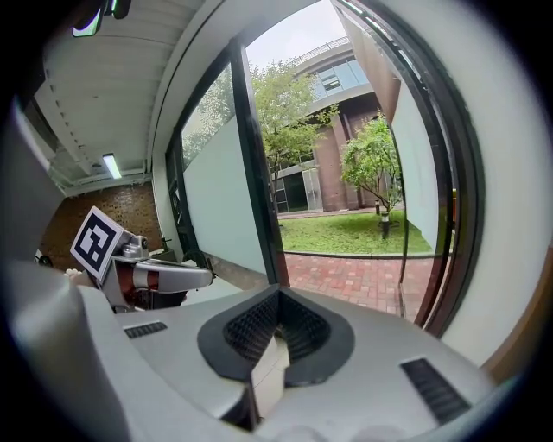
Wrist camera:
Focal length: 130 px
the camera and the spot at pixel (185, 139) more than 3 feet apart?
Answer:
yes
Is the spot at pixel (387, 275) more distant from the camera than 2 feet?
Answer:
yes
Let me know the depth of the spot at pixel (259, 154). Give it in feet.
Answer:
2.1 feet
